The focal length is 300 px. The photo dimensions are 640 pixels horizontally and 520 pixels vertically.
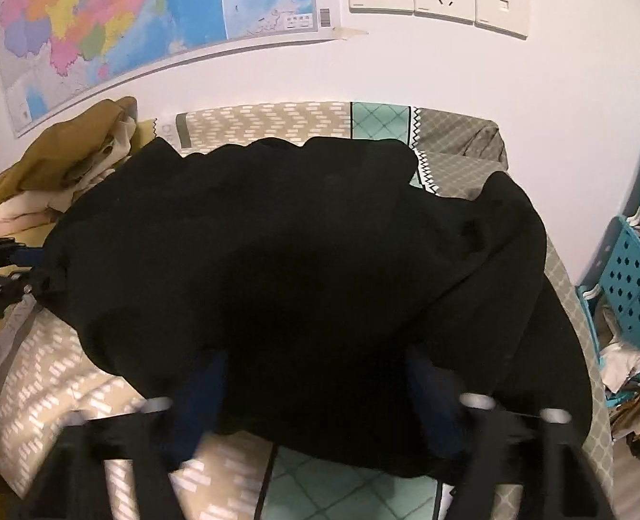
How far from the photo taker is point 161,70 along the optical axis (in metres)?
0.350

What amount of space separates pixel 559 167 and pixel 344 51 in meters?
0.361

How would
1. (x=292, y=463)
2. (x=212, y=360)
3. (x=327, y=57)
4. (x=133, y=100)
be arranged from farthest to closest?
(x=133, y=100), (x=327, y=57), (x=292, y=463), (x=212, y=360)

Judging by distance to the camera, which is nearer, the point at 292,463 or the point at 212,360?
the point at 212,360

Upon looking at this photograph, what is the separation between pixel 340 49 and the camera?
309 mm

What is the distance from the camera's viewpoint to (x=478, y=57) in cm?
27.1

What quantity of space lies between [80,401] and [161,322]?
102mm

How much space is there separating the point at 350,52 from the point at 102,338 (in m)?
0.392

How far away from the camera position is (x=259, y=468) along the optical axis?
11.4cm

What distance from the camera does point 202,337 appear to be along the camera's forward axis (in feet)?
0.374

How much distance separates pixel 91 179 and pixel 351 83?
1.246 feet

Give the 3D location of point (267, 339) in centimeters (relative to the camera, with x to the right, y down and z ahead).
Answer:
(-2.1, 3.1, 11.3)

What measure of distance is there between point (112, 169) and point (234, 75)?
0.751ft

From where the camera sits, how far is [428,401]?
77mm

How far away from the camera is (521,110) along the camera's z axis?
29.9cm

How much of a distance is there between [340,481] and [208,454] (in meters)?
0.066

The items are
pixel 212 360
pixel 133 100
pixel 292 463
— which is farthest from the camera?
pixel 133 100

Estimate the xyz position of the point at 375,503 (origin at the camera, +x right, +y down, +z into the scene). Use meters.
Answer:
(0.026, 0.111, 0.099)

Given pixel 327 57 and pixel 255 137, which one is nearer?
pixel 327 57

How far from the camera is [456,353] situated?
10.2 cm

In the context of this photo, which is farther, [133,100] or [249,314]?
[133,100]

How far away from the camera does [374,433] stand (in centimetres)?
9.6

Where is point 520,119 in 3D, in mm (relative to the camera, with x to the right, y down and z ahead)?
(280, -198, 309)
